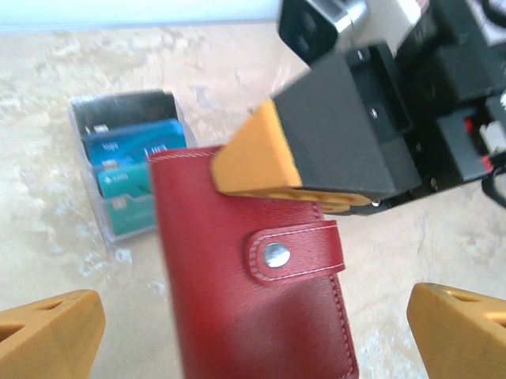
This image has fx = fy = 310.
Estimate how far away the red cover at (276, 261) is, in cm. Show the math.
Actual size ~ 7.1 cm
Opposite edges: (168, 276), (342, 253)
Apparent size = sqrt((342 - 168)**2 + (276 - 253)**2) = 176 px
Distance = focal length * actual size / apparent size = 310 * 7.1 / 176 = 12.5 cm
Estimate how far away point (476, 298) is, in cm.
7.8
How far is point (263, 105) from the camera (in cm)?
11.4
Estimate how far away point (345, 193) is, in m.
0.109
